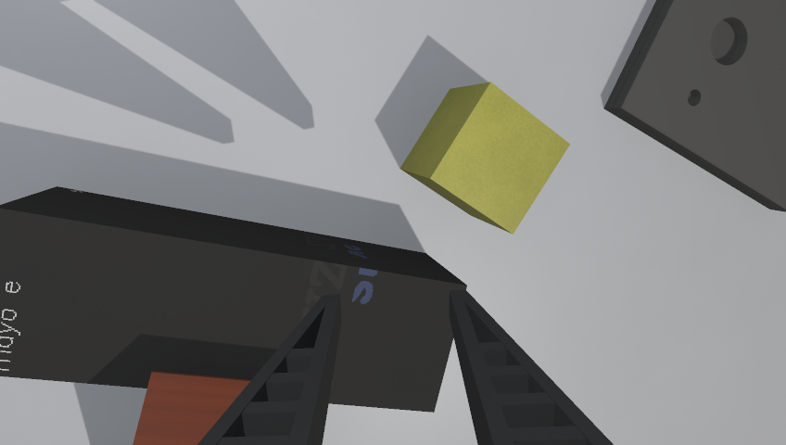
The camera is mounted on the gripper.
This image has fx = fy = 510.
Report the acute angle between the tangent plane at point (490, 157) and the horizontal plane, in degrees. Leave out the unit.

0

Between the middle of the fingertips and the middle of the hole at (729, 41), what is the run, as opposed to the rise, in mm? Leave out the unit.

179

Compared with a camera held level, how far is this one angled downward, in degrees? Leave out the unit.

72

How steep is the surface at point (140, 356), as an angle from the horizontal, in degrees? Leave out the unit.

0

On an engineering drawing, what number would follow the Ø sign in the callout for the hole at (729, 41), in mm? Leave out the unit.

19

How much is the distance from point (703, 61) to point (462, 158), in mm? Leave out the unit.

124

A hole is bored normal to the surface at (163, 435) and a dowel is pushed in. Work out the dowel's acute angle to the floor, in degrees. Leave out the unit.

46

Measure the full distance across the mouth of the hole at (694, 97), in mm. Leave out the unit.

7

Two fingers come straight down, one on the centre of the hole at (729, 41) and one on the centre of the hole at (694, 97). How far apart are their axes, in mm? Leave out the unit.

27

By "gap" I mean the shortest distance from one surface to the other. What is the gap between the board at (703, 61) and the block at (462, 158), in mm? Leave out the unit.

41

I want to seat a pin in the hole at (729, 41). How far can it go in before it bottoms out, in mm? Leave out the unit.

6

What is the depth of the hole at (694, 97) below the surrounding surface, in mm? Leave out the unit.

5

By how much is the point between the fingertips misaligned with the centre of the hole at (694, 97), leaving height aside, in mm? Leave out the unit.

157

